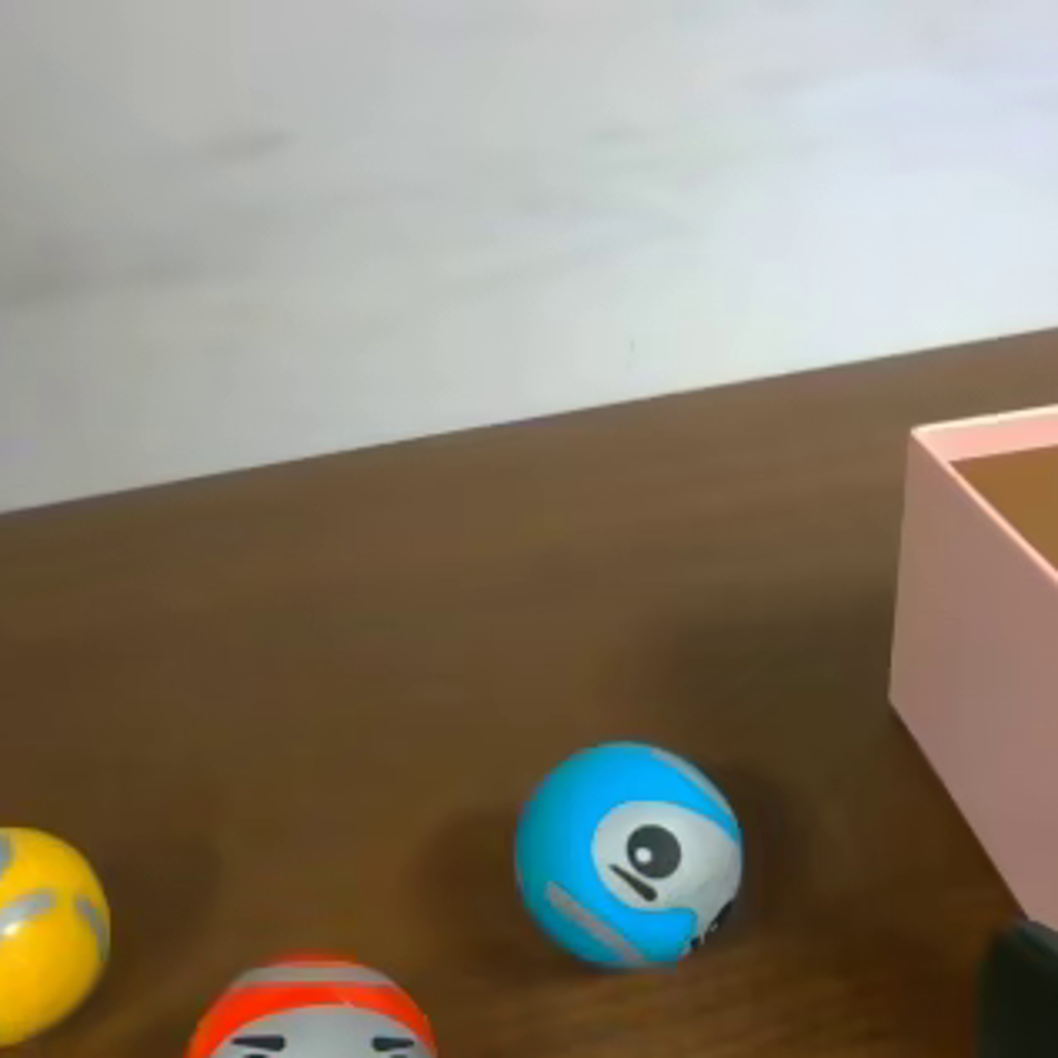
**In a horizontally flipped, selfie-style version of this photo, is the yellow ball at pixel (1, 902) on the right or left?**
Right.

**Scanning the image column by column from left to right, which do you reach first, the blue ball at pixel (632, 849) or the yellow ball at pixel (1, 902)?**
The yellow ball.

